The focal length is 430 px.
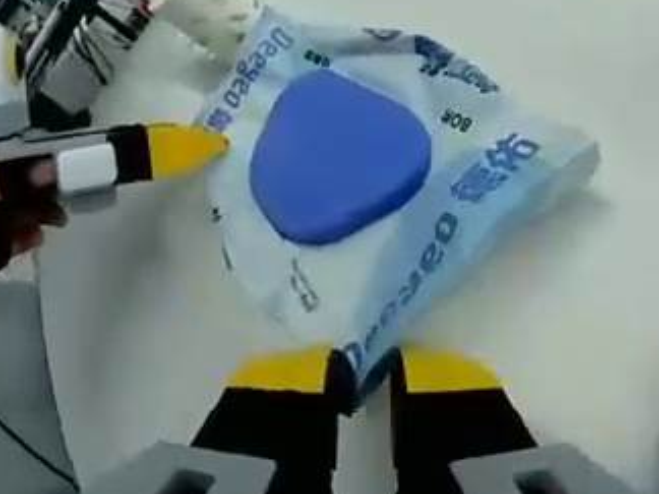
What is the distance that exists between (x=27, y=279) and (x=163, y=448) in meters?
0.521

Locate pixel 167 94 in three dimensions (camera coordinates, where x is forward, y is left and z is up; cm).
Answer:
(38.0, 16.1, 14.3)

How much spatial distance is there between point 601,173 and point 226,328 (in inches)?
6.67

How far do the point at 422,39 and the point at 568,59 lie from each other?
0.209 ft

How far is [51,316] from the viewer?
0.370m

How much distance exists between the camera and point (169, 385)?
212 mm

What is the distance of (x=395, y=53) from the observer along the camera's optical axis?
17.6 cm

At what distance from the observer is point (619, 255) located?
105 millimetres

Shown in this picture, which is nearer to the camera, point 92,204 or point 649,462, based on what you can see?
point 649,462

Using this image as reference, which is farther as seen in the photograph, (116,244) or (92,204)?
(116,244)

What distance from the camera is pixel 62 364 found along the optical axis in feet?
1.039

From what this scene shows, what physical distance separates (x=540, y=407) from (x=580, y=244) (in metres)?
0.050

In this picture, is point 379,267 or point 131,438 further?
point 131,438

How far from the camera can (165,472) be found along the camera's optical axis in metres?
0.062

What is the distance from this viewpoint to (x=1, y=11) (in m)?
3.276

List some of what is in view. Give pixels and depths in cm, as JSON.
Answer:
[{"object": "wipes pack", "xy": [346, 167], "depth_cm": 16.5}]

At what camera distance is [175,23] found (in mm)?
247

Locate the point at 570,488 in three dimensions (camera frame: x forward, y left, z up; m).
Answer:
(0.053, -0.036, -0.041)
